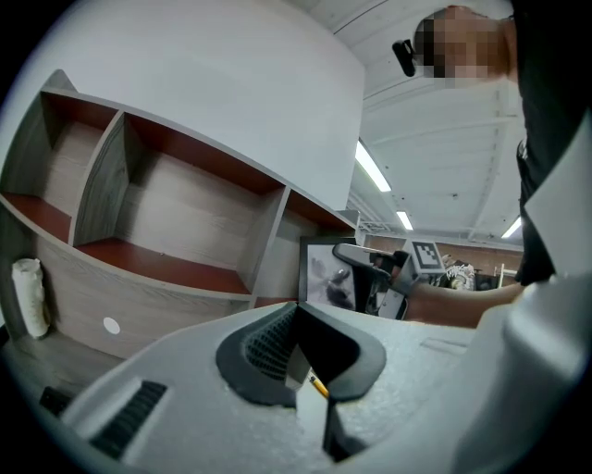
- How much distance separates the camera from the spot at pixel (329, 280)? Tell me briefly.
- Maybe 0.239 m.
- Quick one: depth of the spot at pixel (402, 147)? Tell me briefly.
- The depth is 1.572 m.
- camera-to-spot at pixel (366, 218) minus camera-to-spot at pixel (197, 139)? Tell me briefly.
- Looks like 4.248 m.
